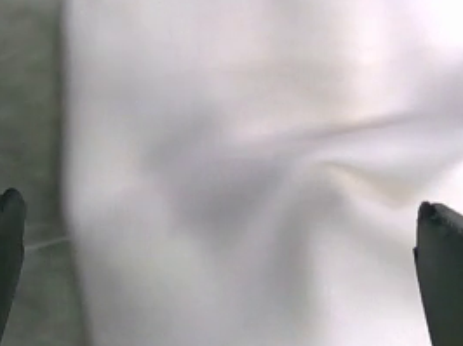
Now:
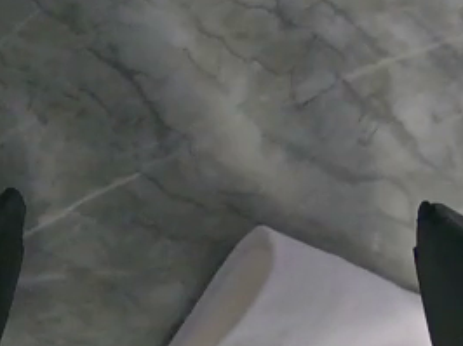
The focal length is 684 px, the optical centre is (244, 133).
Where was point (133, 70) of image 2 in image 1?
out of view
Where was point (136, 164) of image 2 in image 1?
out of view
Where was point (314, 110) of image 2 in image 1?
out of view
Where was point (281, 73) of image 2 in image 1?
out of view
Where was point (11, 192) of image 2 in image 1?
on the gripper
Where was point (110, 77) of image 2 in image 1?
out of view
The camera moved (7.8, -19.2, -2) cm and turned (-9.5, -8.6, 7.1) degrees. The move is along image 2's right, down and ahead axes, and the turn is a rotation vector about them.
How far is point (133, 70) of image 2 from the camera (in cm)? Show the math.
Match in image 1: out of view, so can't triangulate
Depth ~ 14.9 cm
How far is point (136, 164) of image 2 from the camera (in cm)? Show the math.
Match in image 1: out of view, so can't triangulate
Depth ~ 15.7 cm
